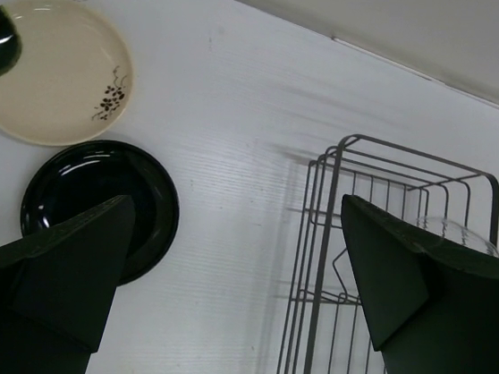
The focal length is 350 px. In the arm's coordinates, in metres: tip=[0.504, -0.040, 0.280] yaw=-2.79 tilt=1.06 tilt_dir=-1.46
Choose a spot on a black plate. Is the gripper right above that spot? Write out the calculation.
Black plate: at (89, 173)
Going straight down, the gripper lands at: (154, 206)
Gap right in the image ~ -0.066 m
Gap up in the image ~ 0.034 m
Image right, in the arm's axes = (cos(yaw), sin(yaw)) = (cos(-2.79), sin(-2.79)) = (-0.939, -0.344)
Image up, in the arm's axes = (-sin(yaw), cos(yaw)) = (0.344, -0.939)
Move = gap right * image right + gap up * image up = -0.066 * (-0.939, -0.344) + 0.034 * (0.344, -0.939) = (0.074, -0.009) m
Goal = tip + move = (0.504, -0.040) + (0.074, -0.009) = (0.578, -0.049) m
Length of the move = sqrt(0.074**2 + (-0.009)**2) = 0.075 m
Lined up (within 0.02 m)? 0.075 >= 0.02, so no
